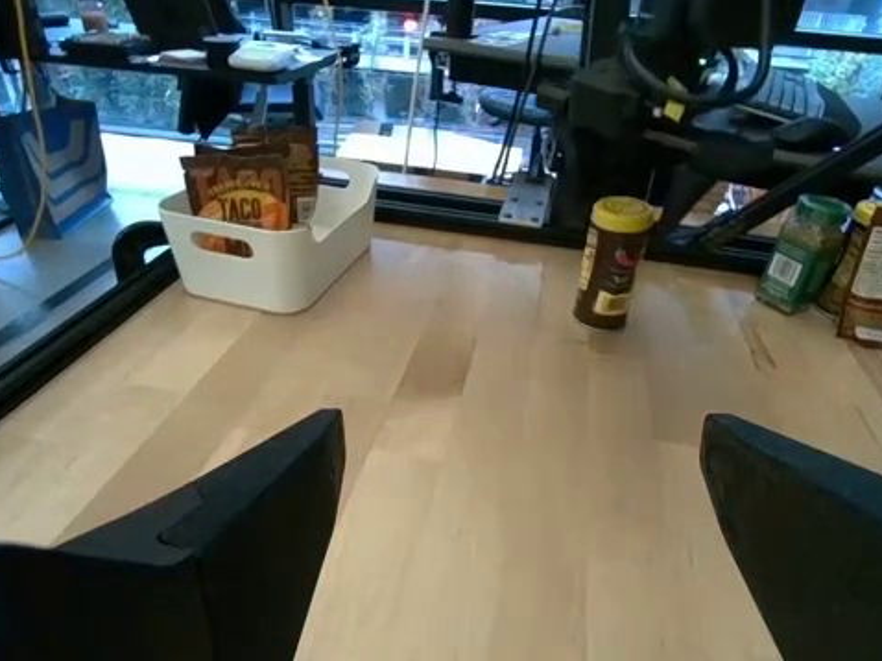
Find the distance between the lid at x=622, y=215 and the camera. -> approx. 46.0 centimetres
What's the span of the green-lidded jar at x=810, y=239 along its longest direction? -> approx. 10.9 centimetres
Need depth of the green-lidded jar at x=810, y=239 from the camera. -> approx. 54.4 centimetres
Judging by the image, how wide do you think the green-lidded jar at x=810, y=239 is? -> approx. 5.4 centimetres
